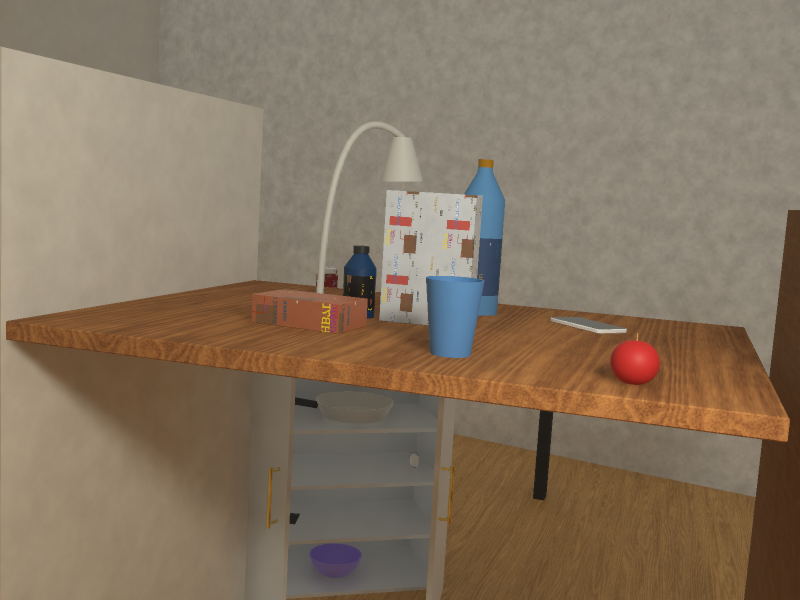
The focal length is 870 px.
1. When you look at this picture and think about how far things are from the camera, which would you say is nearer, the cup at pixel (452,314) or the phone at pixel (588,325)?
Should be the cup.
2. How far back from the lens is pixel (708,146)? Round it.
Around 3.6 metres.
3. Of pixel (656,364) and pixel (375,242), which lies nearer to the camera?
That would be pixel (656,364).
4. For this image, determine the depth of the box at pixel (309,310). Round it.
Estimated at 1.4 metres.
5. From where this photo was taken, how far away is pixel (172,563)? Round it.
I'd say 1.9 metres.
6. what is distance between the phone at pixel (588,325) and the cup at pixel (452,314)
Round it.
They're about 0.5 metres apart.
